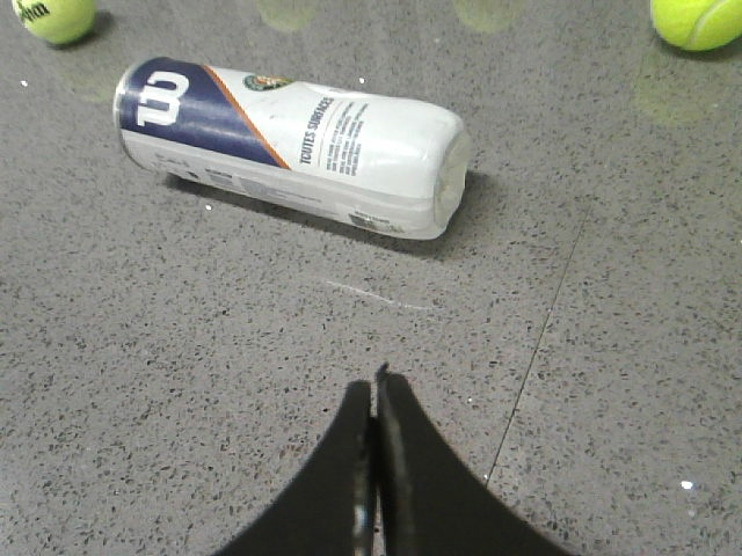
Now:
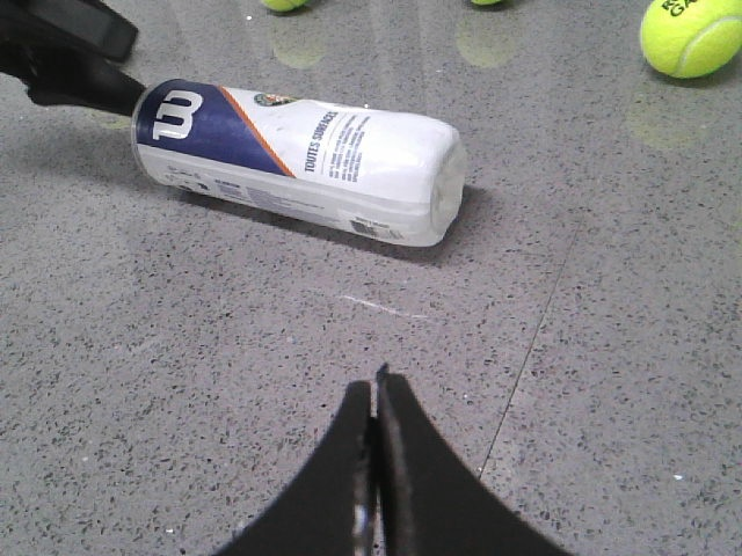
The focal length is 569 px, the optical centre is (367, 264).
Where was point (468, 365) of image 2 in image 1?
[473, 367]
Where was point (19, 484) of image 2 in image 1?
[17, 493]
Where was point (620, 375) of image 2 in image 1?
[629, 378]
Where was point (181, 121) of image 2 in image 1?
[166, 105]
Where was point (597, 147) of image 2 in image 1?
[604, 128]
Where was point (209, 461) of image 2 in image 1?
[210, 469]
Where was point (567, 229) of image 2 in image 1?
[573, 220]
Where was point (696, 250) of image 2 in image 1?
[706, 242]
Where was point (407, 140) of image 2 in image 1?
[408, 131]
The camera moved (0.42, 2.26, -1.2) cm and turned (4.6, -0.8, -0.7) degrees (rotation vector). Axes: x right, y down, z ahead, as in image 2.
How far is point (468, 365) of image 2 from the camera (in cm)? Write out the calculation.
Same point in image 1: (473, 367)
Lens distortion: small
Without the rotation = (473, 367) rotated by (-4.6, 0.8, 0.7) degrees = (482, 417)
Disparity in y = 417 - 365 = 52 px
Pixels from centre = 417 - 264 = 153 px
Depth = (focal length × move down - pixels from centre × move ahead) / disparity = (569 × 2.26 - 153 × (-1.2)) / 52 = (1285.94 - (-183.6)) / 52 = 1469.54 / 52 = 28.3 cm
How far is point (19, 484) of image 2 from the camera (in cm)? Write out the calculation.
Same point in image 1: (17, 493)
Lens distortion: small
Without the rotation = (17, 493) rotated by (-4.6, 0.8, 0.7) degrees = (12, 541)
Disparity in y = 541 - 484 = 57 px
Pixels from centre = 541 - 264 = 277 px
Depth = (focal length × move down - pixels from centre × move ahead) / disparity = (569 × 2.26 - 277 × (-1.2)) / 57 = (1285.94 - (-332.4)) / 57 = 1618.34 / 57 = 28.4 cm
